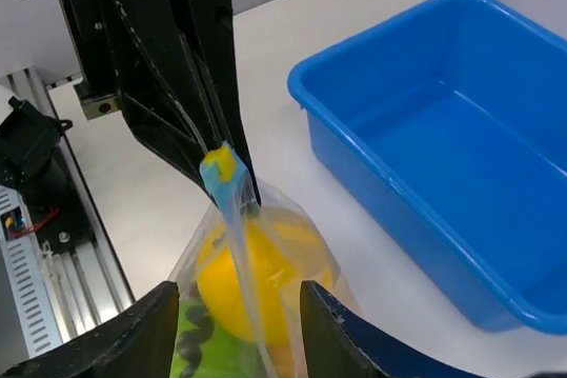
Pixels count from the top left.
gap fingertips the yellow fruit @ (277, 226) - 4.9 centimeters
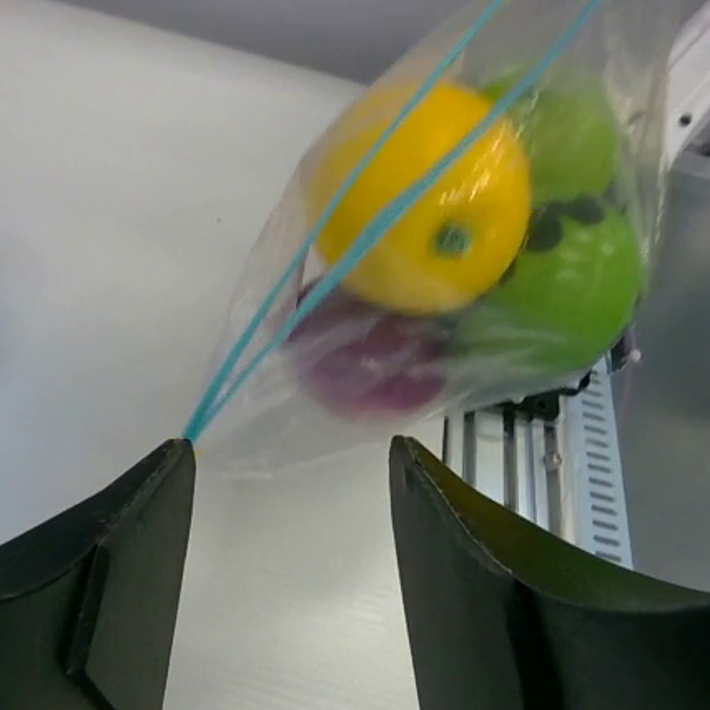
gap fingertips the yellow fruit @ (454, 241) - 10.3 centimeters
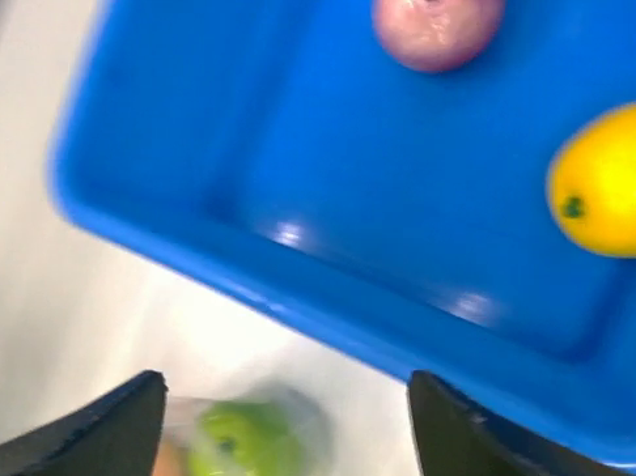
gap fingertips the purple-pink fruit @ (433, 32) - 25.5 centimeters
